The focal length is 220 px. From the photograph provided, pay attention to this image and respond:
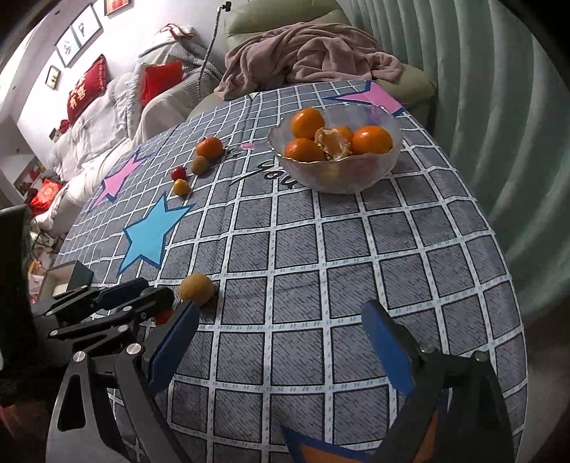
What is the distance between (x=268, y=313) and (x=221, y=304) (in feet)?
0.130

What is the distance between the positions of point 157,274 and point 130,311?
3.31 inches

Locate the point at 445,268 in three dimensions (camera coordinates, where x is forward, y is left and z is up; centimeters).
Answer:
(12.6, -12.2, -1.8)

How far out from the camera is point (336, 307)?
0.452 ft

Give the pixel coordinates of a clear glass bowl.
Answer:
(338,178)

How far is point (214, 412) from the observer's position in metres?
0.113

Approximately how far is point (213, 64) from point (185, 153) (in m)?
1.282

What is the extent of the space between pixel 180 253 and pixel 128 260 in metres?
0.093

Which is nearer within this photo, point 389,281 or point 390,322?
point 390,322

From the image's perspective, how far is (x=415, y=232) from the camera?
15.0 cm

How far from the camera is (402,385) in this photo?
6.0 centimetres

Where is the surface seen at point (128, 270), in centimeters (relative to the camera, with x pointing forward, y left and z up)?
(21.6, 18.1, -3.2)

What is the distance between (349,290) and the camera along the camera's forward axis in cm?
14.2

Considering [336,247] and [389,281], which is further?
[336,247]

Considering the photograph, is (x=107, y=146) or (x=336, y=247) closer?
(x=336, y=247)

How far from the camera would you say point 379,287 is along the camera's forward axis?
137 mm

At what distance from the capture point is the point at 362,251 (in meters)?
0.155

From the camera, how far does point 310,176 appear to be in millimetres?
167
